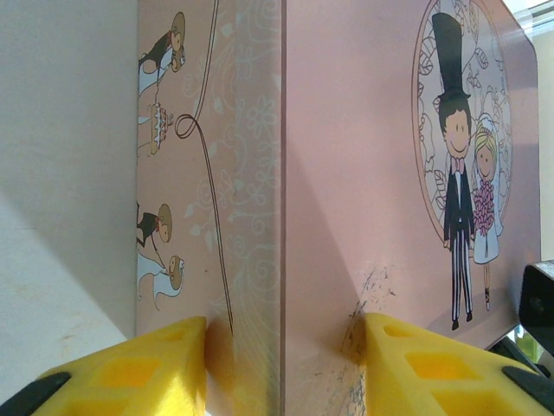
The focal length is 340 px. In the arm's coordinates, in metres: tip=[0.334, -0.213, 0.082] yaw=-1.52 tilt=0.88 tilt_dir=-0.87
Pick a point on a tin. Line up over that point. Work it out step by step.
Tin: at (364, 173)
Spot straight below the gripper: (283, 334)
Error right in the picture: about 0.017 m
Error up in the picture: about 0.044 m
Picture right, in the arm's axes = (cos(yaw), sin(yaw)) = (cos(-1.52), sin(-1.52)) = (0.051, -0.999)
Picture up, in the arm's axes = (-sin(yaw), cos(yaw)) = (0.999, 0.051)
Move = error right * picture right + error up * picture up = 0.017 * (0.051, -0.999) + 0.044 * (0.999, 0.051) = (0.045, -0.015) m
Target = tip + move = (0.334, -0.213) + (0.045, -0.015) = (0.379, -0.228) m
Distance to move = sqrt(0.045^2 + (-0.015)^2) = 0.047 m
Lined up already (within 0.02 m)? 0.047 >= 0.02, so no
